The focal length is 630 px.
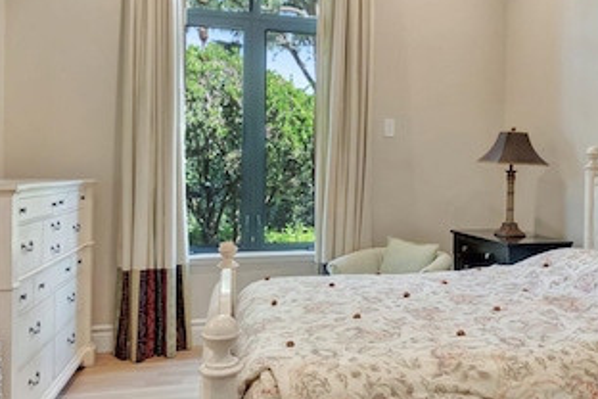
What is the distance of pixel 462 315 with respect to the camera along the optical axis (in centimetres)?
211

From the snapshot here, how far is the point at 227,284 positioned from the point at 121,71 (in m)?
2.56

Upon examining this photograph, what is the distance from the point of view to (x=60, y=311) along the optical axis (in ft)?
11.0

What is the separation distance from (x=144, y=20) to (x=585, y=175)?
275 centimetres

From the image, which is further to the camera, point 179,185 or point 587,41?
point 179,185

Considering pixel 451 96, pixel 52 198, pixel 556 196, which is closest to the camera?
pixel 52 198

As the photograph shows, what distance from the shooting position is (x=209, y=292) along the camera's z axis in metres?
4.33

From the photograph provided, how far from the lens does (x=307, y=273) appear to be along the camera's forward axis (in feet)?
14.5

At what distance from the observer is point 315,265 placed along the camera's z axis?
4421mm

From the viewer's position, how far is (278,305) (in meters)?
2.32

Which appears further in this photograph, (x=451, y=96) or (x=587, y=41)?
(x=451, y=96)

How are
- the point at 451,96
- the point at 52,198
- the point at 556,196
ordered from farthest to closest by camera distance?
the point at 451,96
the point at 556,196
the point at 52,198

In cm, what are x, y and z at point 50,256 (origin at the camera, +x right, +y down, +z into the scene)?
(-113, 28, 313)

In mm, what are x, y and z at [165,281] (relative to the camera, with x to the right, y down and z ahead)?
(-815, 525, 4098)

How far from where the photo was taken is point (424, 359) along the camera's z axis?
5.22 feet

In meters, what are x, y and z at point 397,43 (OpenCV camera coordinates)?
(0.70, -1.08, 4.45)

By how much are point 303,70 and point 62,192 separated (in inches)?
74.9

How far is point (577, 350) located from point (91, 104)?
11.1 ft

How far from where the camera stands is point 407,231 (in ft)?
14.6

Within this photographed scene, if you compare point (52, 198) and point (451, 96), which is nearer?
point (52, 198)

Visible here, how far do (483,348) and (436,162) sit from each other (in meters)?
2.92

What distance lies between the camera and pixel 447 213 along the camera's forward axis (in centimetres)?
448

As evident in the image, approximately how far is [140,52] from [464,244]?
232 centimetres
